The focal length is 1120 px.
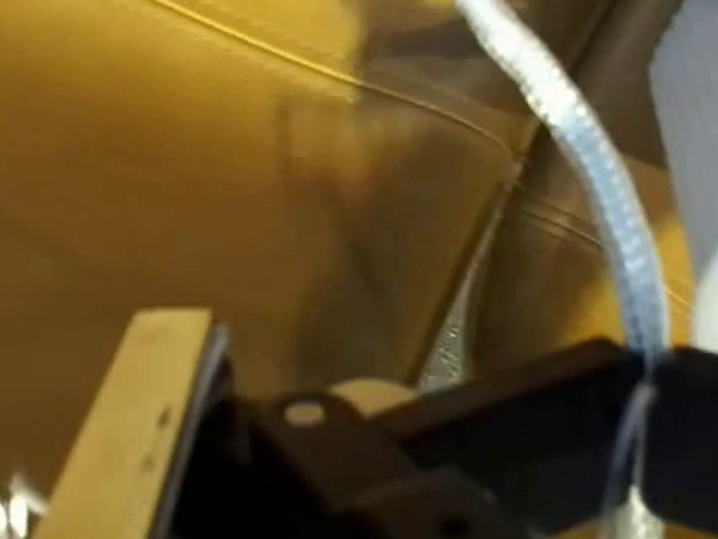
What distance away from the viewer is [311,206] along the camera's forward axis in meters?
0.33

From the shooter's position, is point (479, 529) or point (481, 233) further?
point (481, 233)

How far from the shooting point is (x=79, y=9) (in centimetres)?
36.1

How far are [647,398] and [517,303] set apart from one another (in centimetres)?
23.1

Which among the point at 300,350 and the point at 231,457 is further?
the point at 300,350

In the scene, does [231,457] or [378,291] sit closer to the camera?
[231,457]

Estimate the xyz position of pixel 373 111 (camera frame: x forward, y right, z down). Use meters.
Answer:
(0.369, 0.005, -0.052)

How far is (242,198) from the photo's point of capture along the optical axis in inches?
12.85

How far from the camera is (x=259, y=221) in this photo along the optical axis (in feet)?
1.05

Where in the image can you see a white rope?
(569,108)

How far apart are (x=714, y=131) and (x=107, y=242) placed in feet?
0.51

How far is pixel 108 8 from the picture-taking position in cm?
36.5

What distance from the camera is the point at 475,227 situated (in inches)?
13.75

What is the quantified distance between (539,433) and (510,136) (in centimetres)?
25.1

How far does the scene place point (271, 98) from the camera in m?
0.36

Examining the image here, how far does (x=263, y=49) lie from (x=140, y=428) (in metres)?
0.27

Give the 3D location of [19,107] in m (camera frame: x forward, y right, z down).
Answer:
(0.323, -0.097, -0.047)

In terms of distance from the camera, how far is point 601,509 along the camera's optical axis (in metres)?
0.14
